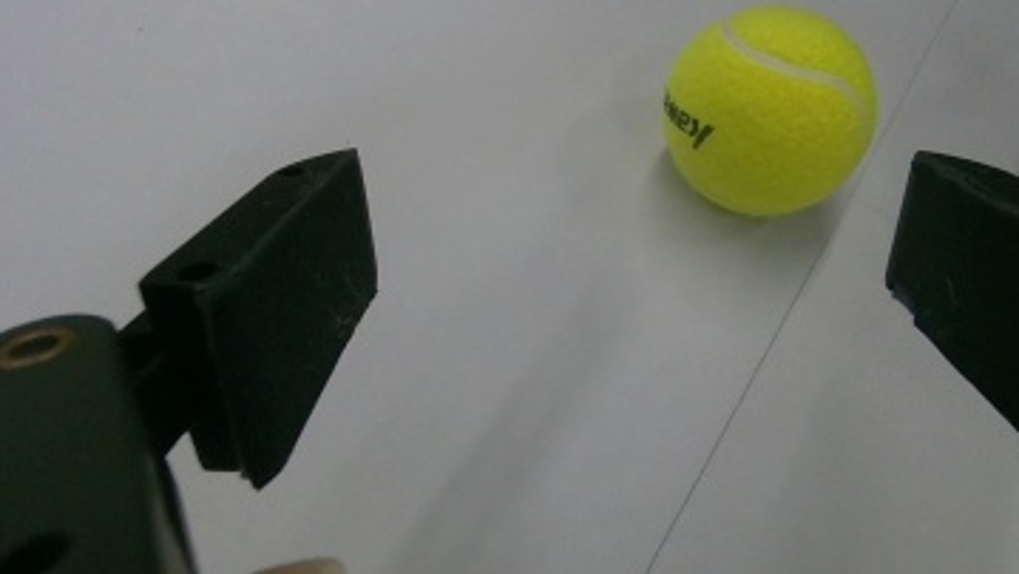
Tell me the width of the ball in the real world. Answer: 0.062 m
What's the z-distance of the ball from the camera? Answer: 0.171 m
